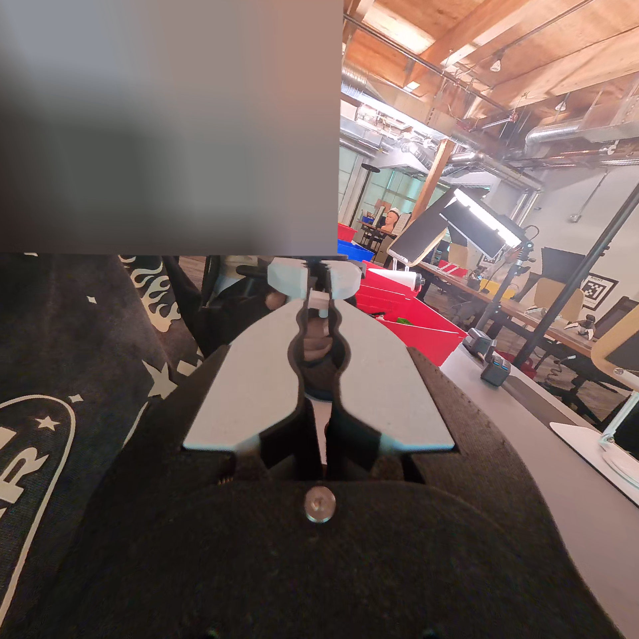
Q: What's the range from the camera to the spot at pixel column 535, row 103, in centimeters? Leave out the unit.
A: 386.8
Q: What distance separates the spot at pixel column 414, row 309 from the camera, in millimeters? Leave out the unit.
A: 762
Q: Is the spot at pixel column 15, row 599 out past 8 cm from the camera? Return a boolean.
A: True
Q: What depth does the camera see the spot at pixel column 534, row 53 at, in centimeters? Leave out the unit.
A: 333.8
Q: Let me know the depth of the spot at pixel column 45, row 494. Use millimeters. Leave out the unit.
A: 145
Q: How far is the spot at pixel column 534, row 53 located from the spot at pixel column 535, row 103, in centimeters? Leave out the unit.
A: 71.9
